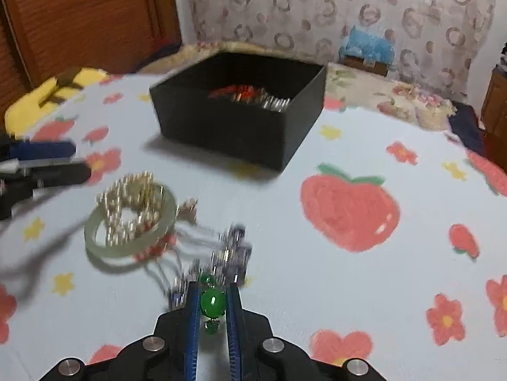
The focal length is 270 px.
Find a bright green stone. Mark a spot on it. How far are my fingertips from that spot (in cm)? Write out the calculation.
Where the fingertips would meet: pixel (215, 299), depth ≈ 12.9 cm
Bright green stone: pixel (213, 300), depth ≈ 11.4 cm
Ahead = object depth - fingertip depth = 11.4 - 12.9 = -1.5 cm
Right of the fingertips ≈ -0.1 cm
Down from the fingertips ≈ -0.4 cm
Total distance = √(ahead² + right² + down²) = √((-1.5)² + (-0.1)² + (-0.4)²) = 1.6 cm
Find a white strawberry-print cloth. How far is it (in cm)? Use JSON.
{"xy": [395, 254], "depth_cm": 15.2}
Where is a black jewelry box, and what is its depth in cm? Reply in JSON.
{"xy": [259, 136], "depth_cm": 19.4}
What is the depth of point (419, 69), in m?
1.25
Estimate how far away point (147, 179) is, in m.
0.21
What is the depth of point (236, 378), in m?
0.07
